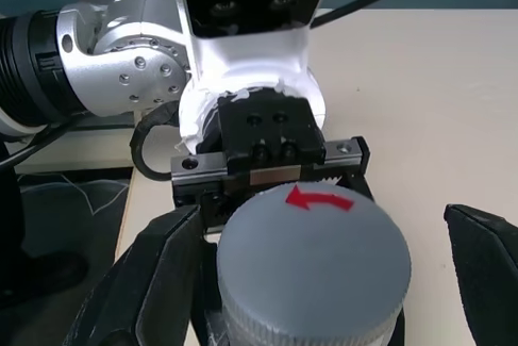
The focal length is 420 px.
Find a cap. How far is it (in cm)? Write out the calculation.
Location: (312, 260)
Endpoints: (218, 270), (410, 270)
Apparent size = 410 - 218 = 192 px
Real size ≈ 4.8 cm
Distance from the camera = focal length * real size / apparent size = 420 * 4.8 / 192 = 10.5 cm
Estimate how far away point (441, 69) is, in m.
0.544
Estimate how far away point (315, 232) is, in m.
0.114
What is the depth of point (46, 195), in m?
1.178
